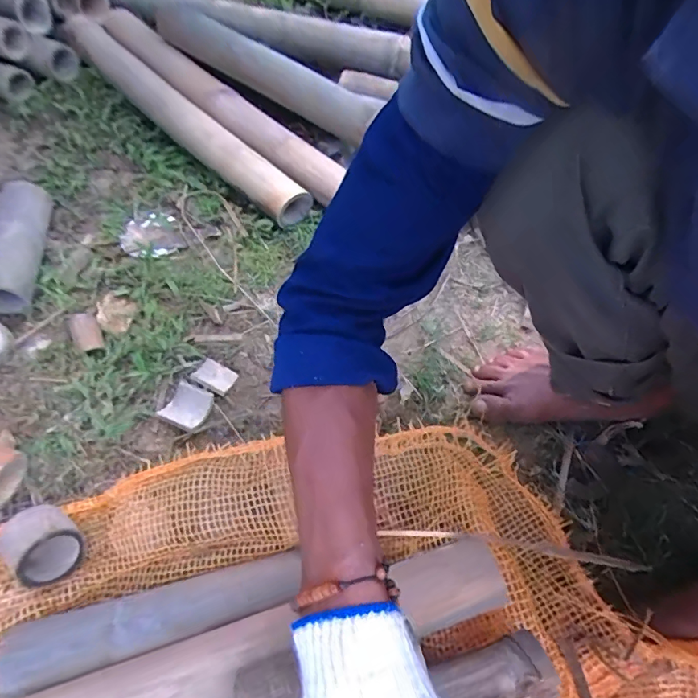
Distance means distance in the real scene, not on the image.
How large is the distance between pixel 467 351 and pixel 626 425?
0.663 feet

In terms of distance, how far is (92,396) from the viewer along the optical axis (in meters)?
0.566

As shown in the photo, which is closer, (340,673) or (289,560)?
(340,673)

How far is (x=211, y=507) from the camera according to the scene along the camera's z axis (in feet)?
1.463

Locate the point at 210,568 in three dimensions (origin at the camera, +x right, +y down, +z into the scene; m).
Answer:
(-0.132, 0.210, 0.439)

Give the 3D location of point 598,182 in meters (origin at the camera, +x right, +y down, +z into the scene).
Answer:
(0.119, -0.080, 0.218)

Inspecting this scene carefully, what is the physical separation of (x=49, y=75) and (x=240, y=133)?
0.431 meters

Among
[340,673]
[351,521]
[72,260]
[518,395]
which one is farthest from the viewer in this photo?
[72,260]

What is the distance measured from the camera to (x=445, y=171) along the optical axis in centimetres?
23.2

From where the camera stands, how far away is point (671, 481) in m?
0.515

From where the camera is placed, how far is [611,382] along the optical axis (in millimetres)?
393

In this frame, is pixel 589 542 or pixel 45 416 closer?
pixel 589 542

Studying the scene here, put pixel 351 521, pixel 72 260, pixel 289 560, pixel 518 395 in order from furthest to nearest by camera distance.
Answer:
pixel 72 260 > pixel 518 395 > pixel 289 560 > pixel 351 521

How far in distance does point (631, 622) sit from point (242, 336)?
510mm

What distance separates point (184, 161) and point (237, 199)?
0.422 ft

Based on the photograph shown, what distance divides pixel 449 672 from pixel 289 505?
0.189 m

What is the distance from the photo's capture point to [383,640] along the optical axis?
22.6 cm

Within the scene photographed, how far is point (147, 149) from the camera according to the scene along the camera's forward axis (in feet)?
2.586

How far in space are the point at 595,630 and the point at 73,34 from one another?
1217 millimetres

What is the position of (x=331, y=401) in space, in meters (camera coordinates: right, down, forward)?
(-0.011, 0.034, 0.294)

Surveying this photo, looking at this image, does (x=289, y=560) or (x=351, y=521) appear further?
(x=289, y=560)

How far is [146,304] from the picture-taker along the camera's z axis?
2.061 ft

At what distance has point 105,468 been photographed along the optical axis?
1.730ft
